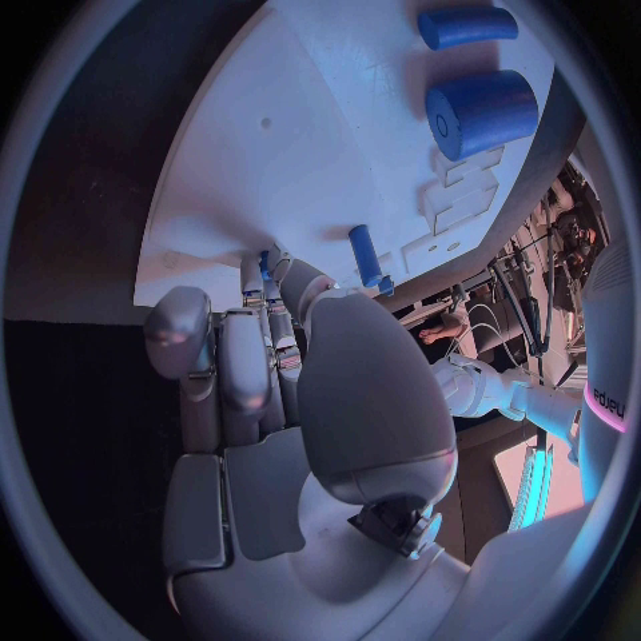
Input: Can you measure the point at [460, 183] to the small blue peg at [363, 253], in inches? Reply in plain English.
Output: Going straight from the point at [460, 183] to the small blue peg at [363, 253] covers 3.6 inches.
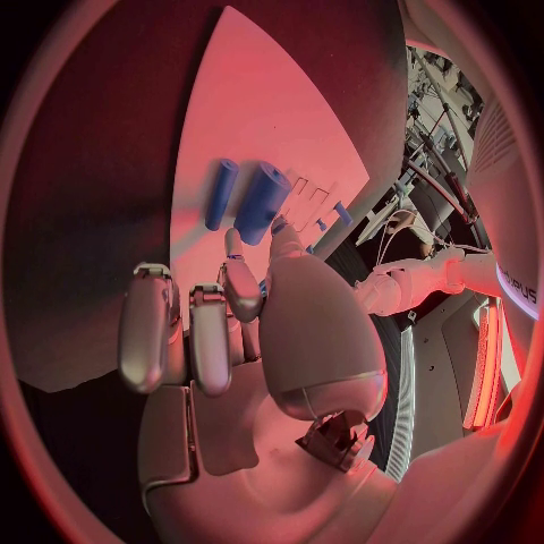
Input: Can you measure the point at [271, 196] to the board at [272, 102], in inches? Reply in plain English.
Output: Going straight from the point at [271, 196] to the board at [272, 102] covers 2.3 inches.
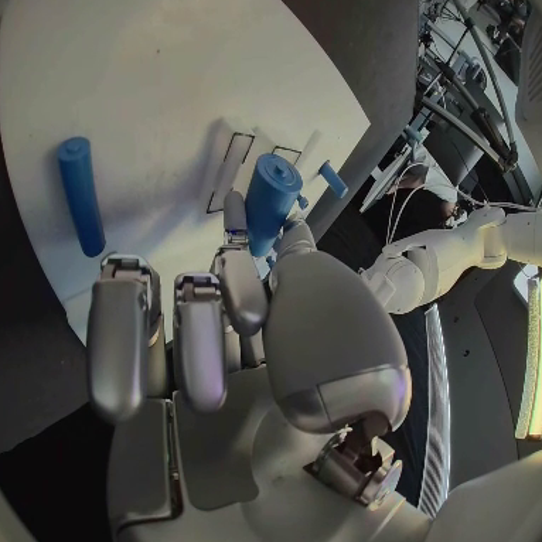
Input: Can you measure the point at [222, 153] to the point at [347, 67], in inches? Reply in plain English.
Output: Going straight from the point at [222, 153] to the point at [347, 67] covers 5.3 inches.
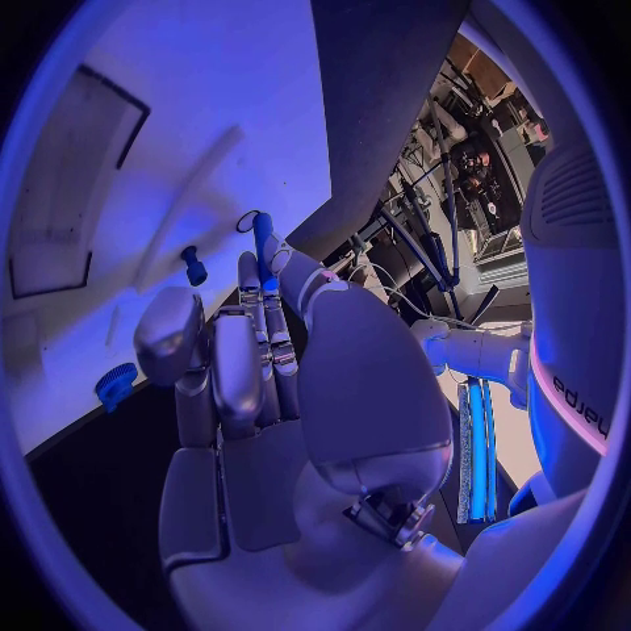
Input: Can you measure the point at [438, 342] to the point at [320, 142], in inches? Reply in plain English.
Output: Going straight from the point at [438, 342] to the point at [320, 142] covers 16.8 inches.
